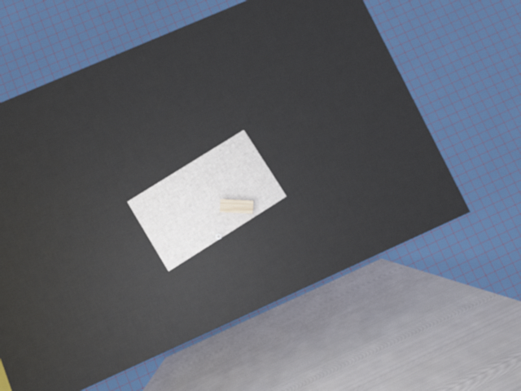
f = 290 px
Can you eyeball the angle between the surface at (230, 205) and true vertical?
~90°
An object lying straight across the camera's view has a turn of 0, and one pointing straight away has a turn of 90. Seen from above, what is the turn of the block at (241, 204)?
~3°
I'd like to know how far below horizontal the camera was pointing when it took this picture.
~85°
